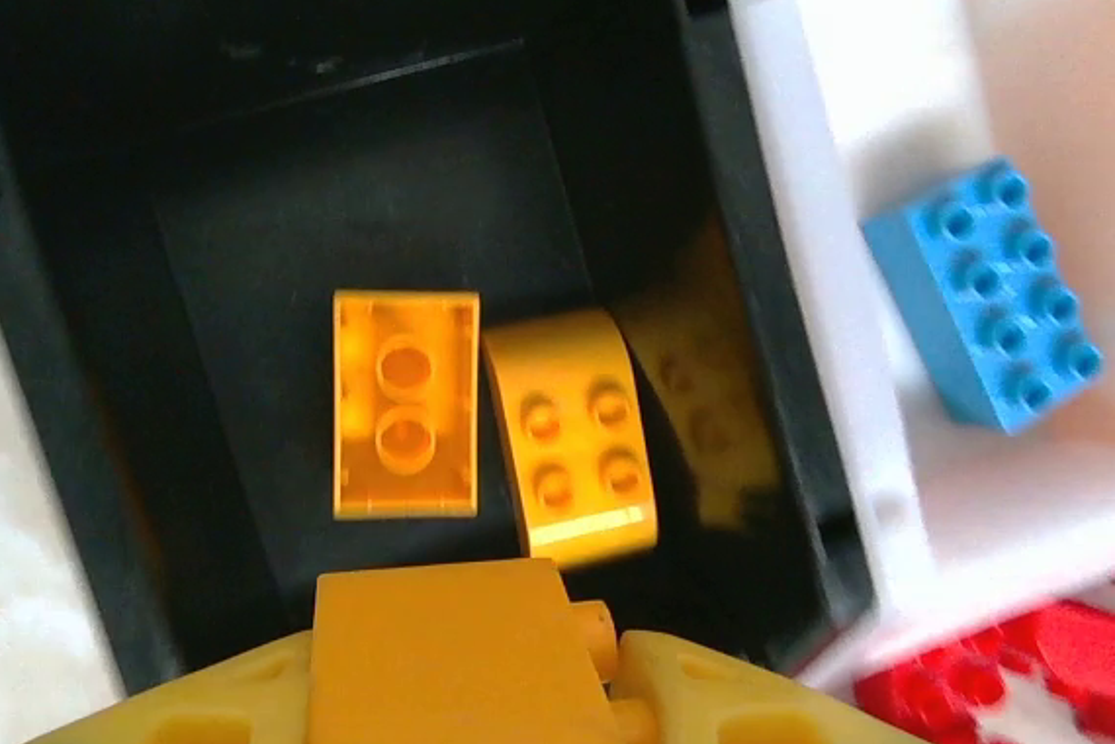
**Question:** Which is nearer to us in this shot, the blue brick at pixel [992, 292] or the black bin?
**Answer:** Between the blue brick at pixel [992, 292] and the black bin, the one more in the foreground is the black bin.

**Question:** How far from the camera would you say the orange brick at pixel [446, 654] is?
**Answer:** In this image, the depth of the orange brick at pixel [446, 654] is roughly 0.076 metres.

**Question:** The blue brick at pixel [992, 292], length end to end?
**Answer:** The estimated length of the blue brick at pixel [992, 292] is 0.063 metres.

**Question:** Please compute the straight-line distance between the orange brick at pixel [446, 654] and the blue brick at pixel [992, 292].
**Answer:** The direct distance between the orange brick at pixel [446, 654] and the blue brick at pixel [992, 292] works out to 0.180 metres.

